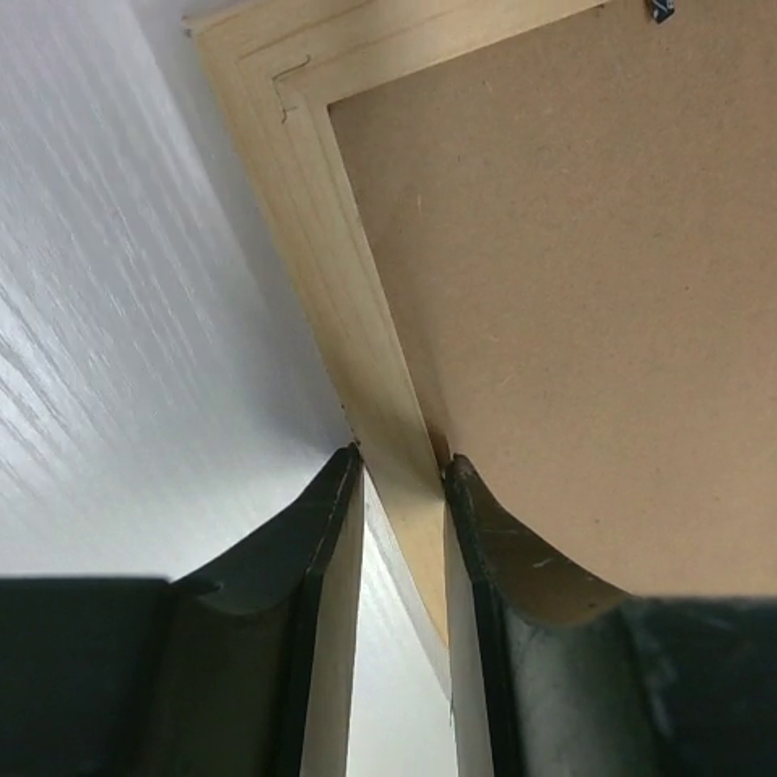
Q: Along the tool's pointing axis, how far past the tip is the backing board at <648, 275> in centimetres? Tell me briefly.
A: 2.8 centimetres ahead.
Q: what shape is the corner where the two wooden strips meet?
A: it's a square, right-angled corner.
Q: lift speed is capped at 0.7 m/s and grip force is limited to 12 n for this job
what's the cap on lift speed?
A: 0.7 m/s
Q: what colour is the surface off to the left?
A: it's a pale silvery white.
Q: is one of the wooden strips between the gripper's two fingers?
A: yes, it's between them
